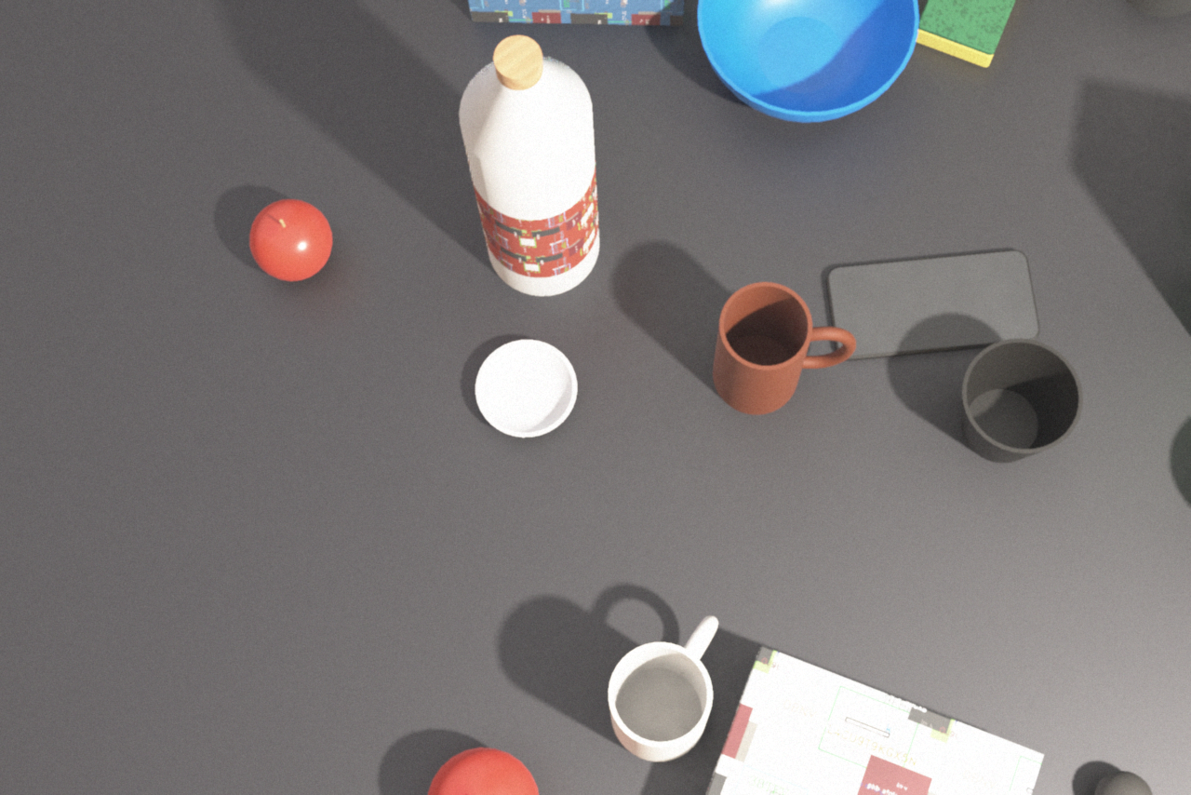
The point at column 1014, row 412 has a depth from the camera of 1.3 m.
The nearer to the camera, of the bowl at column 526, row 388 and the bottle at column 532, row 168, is the bottle.
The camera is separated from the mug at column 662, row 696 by 1.3 m.
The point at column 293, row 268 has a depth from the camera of 1.3 m.
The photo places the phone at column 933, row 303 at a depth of 1.4 m.
